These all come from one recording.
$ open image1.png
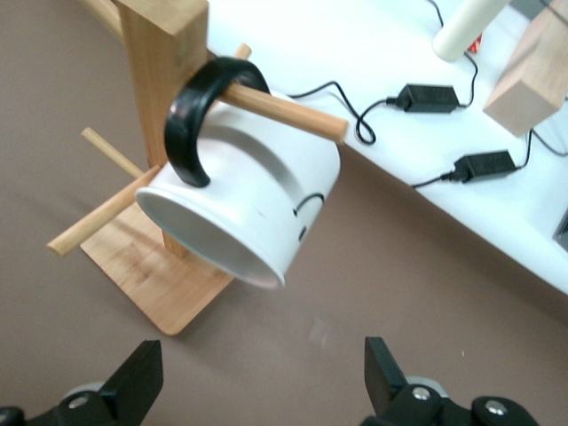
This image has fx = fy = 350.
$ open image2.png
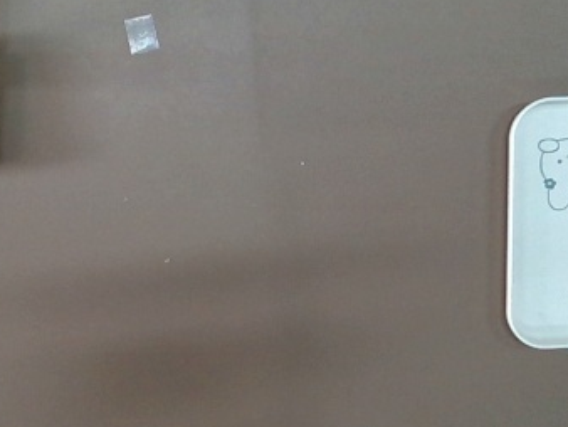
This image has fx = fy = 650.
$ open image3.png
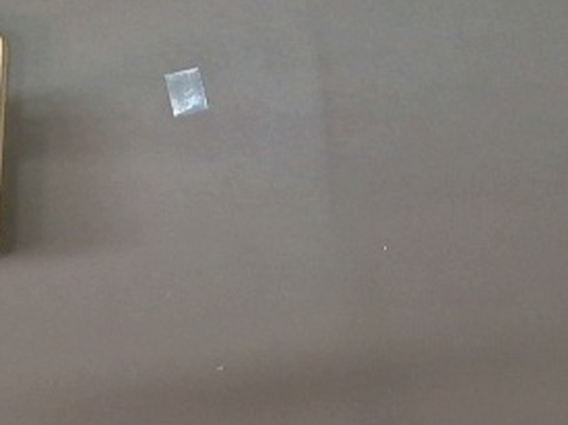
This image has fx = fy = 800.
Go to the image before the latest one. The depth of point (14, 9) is 517 mm.
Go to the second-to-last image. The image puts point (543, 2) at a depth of 579 mm.
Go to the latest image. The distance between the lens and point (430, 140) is 565 mm.
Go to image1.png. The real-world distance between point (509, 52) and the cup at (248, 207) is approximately 907 mm.
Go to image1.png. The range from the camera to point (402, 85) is 653 mm.
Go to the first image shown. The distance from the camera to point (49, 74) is 460 mm.
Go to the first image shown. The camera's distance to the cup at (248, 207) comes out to 156 mm.
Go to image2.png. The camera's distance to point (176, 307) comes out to 565 mm.
